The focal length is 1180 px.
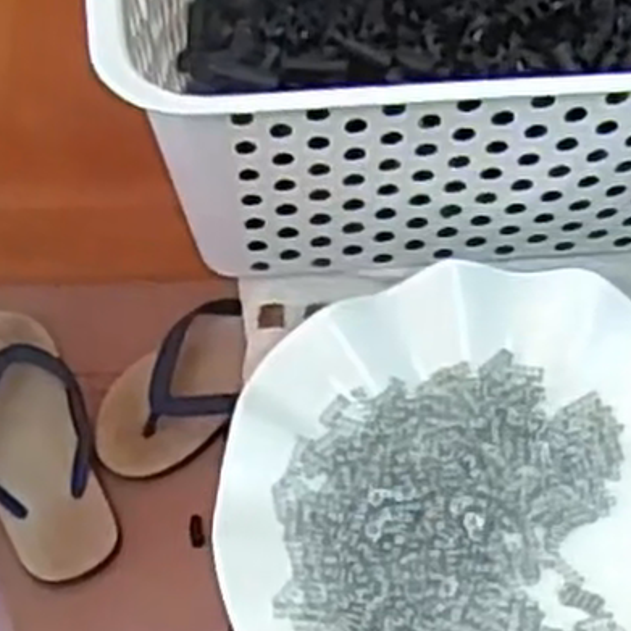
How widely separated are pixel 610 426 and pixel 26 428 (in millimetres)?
613

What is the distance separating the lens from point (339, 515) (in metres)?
0.39

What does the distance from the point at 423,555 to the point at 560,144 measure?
5.49 inches

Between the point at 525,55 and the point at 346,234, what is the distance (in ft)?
0.29

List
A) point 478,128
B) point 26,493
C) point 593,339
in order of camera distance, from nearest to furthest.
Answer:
point 478,128, point 593,339, point 26,493

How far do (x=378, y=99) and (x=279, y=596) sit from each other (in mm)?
156

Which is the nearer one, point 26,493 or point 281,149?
point 281,149

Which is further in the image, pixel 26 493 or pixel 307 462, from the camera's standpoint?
pixel 26 493

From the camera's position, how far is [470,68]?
16.19 inches

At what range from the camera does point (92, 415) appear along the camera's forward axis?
3.097 ft

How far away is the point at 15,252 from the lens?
0.99 meters

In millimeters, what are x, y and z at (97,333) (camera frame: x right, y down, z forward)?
(-196, 17, 1084)

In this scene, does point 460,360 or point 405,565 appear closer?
point 405,565

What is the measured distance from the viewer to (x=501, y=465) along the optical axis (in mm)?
396

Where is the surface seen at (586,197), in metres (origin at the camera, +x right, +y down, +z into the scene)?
(0.093, -0.041, 0.407)

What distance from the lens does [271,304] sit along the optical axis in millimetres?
441

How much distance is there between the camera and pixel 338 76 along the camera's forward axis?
418mm

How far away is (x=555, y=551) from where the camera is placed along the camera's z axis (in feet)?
1.26

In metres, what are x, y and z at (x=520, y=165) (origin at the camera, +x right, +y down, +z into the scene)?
(0.067, -0.049, 0.387)

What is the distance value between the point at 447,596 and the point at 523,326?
4.08 inches

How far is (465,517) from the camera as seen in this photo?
0.38m

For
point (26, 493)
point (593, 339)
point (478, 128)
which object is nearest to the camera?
point (478, 128)

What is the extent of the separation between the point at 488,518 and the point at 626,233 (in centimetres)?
12.2
